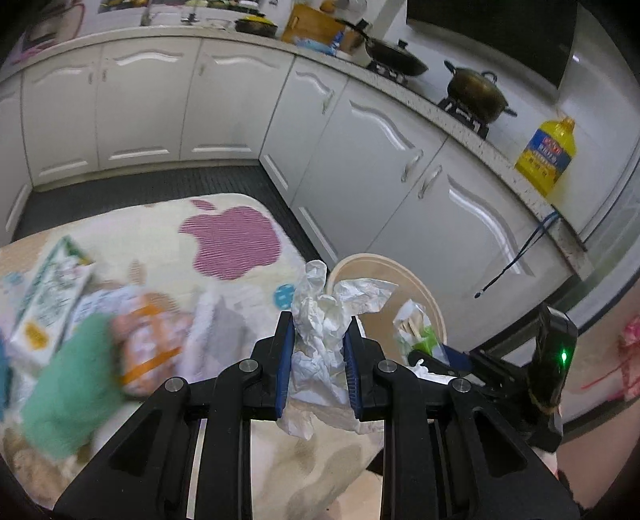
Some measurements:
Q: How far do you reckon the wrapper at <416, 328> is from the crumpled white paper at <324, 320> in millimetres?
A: 155
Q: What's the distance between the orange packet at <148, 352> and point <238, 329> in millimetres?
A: 85
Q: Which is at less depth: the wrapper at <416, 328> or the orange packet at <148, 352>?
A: orange packet
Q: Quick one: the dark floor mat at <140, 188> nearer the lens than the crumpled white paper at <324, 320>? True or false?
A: false
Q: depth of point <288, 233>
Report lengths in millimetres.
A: 1095
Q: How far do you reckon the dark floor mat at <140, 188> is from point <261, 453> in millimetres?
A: 1226
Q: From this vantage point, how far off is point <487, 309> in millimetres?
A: 493
